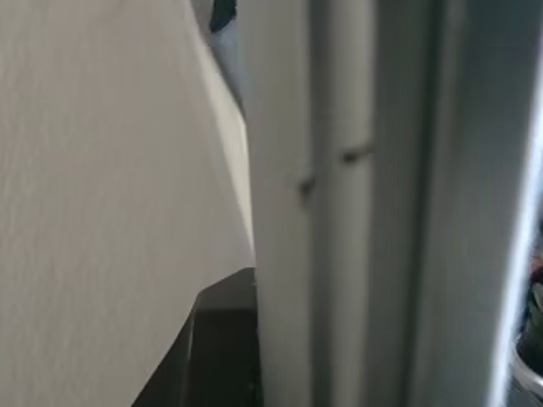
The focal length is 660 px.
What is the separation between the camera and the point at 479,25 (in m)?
0.04

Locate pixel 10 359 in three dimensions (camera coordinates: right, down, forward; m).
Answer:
(-0.053, 0.032, 0.129)

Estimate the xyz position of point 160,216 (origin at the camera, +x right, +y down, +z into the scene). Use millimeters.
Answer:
(-32, 4, 184)

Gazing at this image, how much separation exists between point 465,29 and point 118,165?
13.8 centimetres

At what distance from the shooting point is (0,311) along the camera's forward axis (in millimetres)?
129

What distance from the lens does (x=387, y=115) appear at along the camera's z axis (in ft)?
0.15

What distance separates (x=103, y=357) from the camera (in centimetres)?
15.3

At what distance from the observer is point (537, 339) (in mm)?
373

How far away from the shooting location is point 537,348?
0.37 m

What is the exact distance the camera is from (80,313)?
14.9 centimetres

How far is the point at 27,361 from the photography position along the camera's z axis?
0.13m

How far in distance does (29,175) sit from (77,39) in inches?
1.61

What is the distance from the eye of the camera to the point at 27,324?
0.440 ft

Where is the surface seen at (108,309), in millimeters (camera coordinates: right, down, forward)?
(-40, 26, 158)
